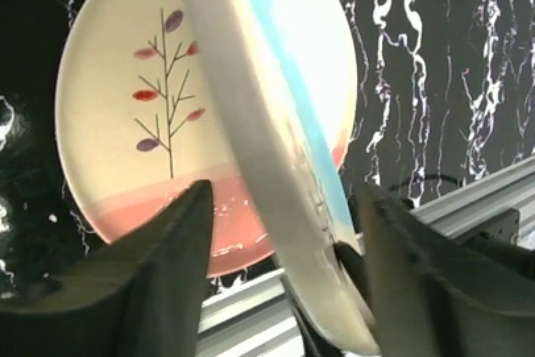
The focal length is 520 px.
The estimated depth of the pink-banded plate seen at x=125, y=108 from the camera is 0.27 m.
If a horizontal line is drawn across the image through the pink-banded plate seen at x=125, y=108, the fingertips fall below it.
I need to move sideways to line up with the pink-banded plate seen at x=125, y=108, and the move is 0.09 m left.
